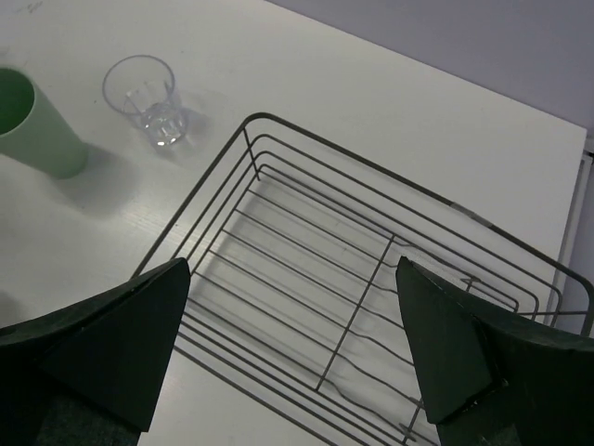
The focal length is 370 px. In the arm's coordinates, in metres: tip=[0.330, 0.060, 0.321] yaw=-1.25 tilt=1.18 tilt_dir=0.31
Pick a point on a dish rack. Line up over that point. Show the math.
Dish rack: at (293, 229)
Where the gripper would land: (291, 313)
Error right in the picture: about 0.000 m
Error up in the picture: about 0.105 m
Picture right, in the arm's axes = (cos(yaw), sin(yaw)) = (cos(-1.25), sin(-1.25)) = (0.315, -0.949)
Picture up, in the arm's axes = (-sin(yaw), cos(yaw)) = (0.949, 0.315)
Move = error right * picture right + error up * picture up = 0.000 * (0.315, -0.949) + 0.105 * (0.949, 0.315) = (0.100, 0.033) m
Target = tip + move = (0.330, 0.060) + (0.100, 0.033) = (0.430, 0.093) m
Distance to move = sqrt(0.100^2 + 0.033^2) = 0.105 m
Already lined up (within 0.02 m)? 0.105 >= 0.02, so no
